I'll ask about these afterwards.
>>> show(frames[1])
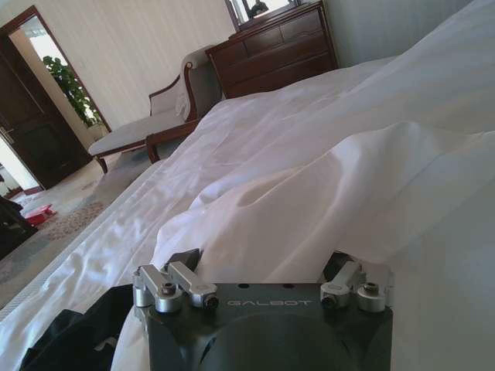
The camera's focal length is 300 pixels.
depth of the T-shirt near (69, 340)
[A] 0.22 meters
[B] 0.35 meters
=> B
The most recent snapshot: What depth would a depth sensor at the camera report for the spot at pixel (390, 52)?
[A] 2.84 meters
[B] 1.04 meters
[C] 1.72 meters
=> A
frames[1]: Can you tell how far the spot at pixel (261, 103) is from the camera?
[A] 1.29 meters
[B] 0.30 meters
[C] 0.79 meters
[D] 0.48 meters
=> A
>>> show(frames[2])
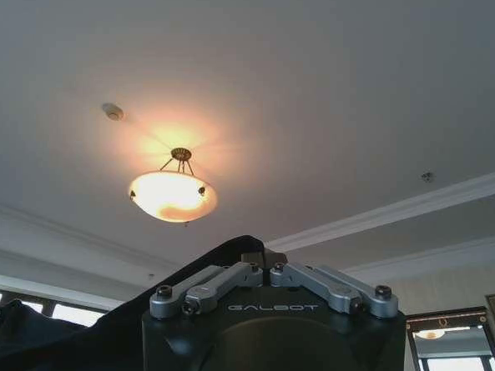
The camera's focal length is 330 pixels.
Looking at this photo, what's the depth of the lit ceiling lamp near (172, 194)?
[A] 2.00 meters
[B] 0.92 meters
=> A
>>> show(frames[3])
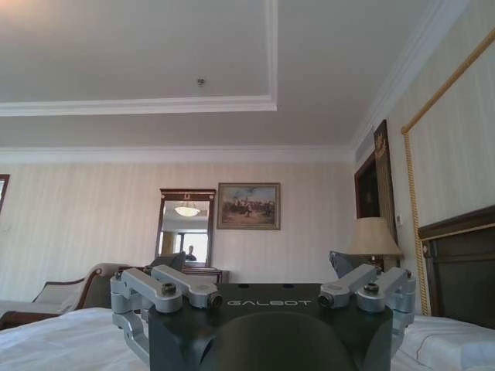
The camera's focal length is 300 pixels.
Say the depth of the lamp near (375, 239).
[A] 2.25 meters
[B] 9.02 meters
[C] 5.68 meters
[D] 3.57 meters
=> A
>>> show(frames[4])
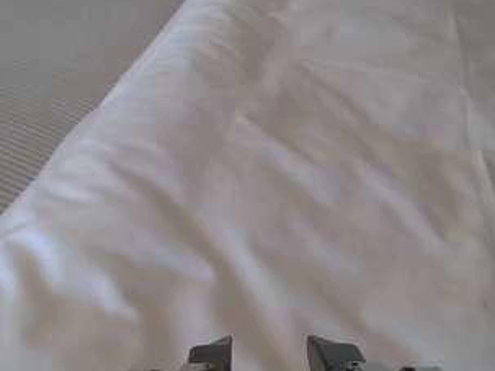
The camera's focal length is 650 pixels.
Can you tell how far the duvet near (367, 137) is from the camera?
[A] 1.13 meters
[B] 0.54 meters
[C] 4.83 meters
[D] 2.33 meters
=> B
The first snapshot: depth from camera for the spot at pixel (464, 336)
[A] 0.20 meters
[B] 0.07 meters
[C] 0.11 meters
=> A
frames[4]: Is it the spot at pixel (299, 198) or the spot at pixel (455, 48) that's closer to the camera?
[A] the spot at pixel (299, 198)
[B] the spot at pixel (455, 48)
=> A
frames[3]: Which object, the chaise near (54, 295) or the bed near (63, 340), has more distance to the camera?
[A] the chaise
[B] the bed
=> A
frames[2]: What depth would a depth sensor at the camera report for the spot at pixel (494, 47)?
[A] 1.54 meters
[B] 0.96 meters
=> A
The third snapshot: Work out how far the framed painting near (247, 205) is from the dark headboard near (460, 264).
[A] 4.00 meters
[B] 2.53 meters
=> B
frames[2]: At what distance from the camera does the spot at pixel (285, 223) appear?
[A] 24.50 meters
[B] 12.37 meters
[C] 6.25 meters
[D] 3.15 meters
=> D
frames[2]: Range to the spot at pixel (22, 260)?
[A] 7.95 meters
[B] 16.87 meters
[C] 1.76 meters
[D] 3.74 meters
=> D
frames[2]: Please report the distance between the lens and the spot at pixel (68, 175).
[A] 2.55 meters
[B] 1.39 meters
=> A
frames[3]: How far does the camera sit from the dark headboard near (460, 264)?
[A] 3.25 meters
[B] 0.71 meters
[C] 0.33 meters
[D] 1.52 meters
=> D
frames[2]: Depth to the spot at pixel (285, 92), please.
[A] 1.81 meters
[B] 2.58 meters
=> A
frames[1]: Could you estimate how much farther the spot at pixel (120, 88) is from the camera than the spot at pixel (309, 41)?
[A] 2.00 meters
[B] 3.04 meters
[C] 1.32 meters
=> C
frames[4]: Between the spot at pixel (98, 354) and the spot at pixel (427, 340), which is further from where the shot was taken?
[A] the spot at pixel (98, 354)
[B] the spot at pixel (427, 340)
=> B
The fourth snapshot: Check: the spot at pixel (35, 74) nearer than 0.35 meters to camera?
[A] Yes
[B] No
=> B
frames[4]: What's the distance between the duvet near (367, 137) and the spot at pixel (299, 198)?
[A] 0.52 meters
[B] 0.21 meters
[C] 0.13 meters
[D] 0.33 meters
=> C
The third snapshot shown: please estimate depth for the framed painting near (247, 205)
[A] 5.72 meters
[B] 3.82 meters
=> B
